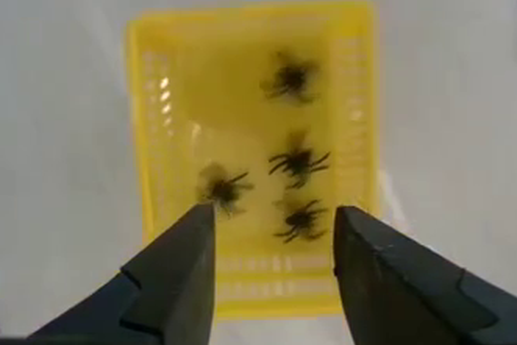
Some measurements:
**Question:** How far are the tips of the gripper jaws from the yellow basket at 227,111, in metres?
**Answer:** The gap is 0.185 m.

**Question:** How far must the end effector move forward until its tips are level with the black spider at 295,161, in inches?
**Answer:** Roughly 6.9 in.

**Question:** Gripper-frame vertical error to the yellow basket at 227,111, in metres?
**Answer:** Move the gripper 0.025 m down.

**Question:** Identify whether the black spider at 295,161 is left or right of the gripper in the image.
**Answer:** Should be right.

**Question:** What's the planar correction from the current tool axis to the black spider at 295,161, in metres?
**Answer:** It's 0.022 m right and 0.053 m down in the gripper's frame.

